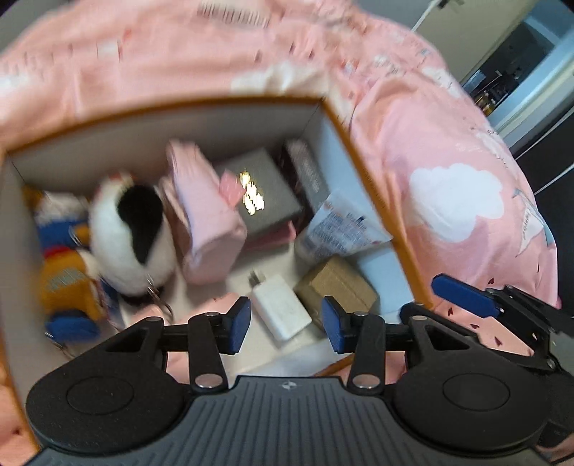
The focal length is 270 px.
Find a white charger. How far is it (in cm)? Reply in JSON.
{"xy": [282, 310], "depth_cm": 23.2}
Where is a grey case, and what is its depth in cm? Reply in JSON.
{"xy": [273, 194], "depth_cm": 24.0}
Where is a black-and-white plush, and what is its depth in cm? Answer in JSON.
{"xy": [133, 229], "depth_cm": 16.1}
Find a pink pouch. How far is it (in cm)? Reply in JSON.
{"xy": [208, 219], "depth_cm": 17.0}
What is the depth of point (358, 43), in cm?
64.7
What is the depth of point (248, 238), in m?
0.229
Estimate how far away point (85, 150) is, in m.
0.164
